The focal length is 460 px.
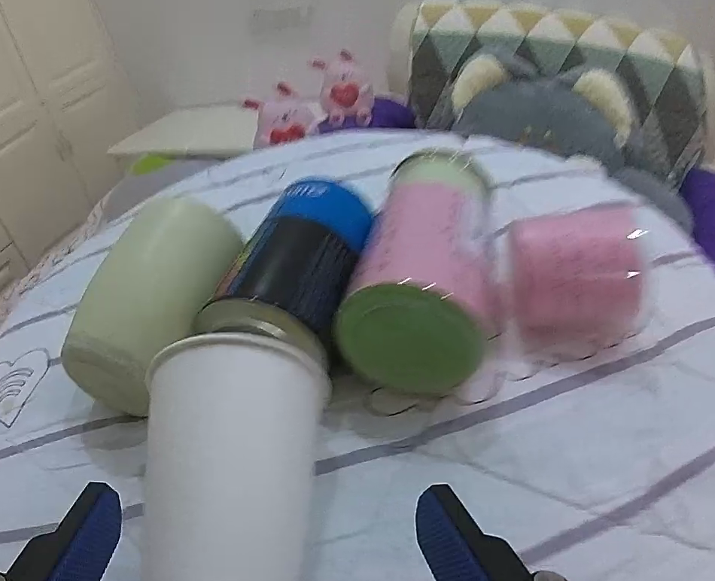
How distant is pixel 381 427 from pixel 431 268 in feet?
0.24

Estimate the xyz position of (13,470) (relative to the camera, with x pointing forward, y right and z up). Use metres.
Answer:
(0.189, -0.187, -0.094)

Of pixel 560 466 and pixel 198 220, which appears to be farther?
pixel 198 220

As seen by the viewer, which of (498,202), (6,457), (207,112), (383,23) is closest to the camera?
(6,457)

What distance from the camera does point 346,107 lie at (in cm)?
89.6

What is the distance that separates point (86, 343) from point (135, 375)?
0.092 feet

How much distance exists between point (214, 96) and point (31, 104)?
76.4 cm

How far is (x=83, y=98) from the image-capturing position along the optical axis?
5.350ft

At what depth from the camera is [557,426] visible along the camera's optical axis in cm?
18.8

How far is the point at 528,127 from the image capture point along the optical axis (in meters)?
0.78

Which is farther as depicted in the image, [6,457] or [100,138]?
[100,138]

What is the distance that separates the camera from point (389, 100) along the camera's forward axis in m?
0.98

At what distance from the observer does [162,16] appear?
142.5cm

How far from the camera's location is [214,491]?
0.13 metres

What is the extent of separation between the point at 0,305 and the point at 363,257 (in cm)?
145.2

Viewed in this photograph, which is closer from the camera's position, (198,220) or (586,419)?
(586,419)

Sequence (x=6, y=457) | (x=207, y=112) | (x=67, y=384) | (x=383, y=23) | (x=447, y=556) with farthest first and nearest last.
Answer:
1. (x=207, y=112)
2. (x=383, y=23)
3. (x=67, y=384)
4. (x=6, y=457)
5. (x=447, y=556)

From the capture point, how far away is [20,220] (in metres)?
1.51

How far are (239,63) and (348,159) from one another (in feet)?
4.18

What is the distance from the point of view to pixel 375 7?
43.36 inches

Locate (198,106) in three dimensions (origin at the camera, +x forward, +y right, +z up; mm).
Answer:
(1661, -585, 748)

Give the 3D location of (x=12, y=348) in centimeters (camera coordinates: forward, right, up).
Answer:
(27.3, -25.3, -3.4)

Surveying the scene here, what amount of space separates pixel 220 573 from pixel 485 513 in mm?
103
